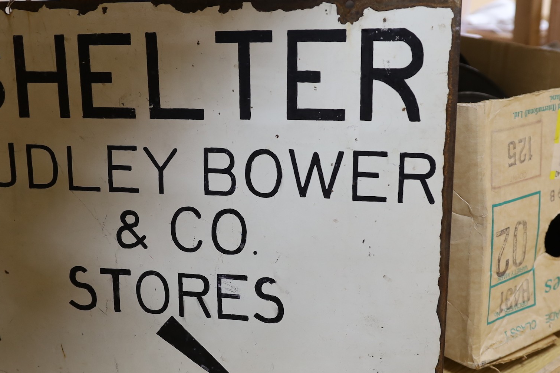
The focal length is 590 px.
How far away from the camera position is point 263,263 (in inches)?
23.7

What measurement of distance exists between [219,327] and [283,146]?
0.21 meters

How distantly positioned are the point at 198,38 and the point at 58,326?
1.14ft

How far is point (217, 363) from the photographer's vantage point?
2.05 feet

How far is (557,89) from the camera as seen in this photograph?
0.72 meters

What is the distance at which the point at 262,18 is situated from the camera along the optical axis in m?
0.56

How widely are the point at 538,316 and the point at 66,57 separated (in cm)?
66

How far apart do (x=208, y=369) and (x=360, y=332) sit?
0.17 m

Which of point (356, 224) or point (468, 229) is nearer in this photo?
point (356, 224)

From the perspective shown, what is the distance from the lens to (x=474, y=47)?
1.06 m

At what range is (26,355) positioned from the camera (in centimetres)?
65

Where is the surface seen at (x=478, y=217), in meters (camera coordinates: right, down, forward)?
(0.23, 0.04, 0.68)

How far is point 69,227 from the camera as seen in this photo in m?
0.62

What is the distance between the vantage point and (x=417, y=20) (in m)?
0.54

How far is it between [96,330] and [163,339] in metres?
0.08

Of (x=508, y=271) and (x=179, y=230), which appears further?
(x=508, y=271)

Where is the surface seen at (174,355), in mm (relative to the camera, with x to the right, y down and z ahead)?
(-115, 184, 630)

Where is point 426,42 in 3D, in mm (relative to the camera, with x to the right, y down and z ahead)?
(133, -130, 541)

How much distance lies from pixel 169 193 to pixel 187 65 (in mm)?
131

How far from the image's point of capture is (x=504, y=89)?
1.01 metres

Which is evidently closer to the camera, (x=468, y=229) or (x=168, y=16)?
(x=168, y=16)
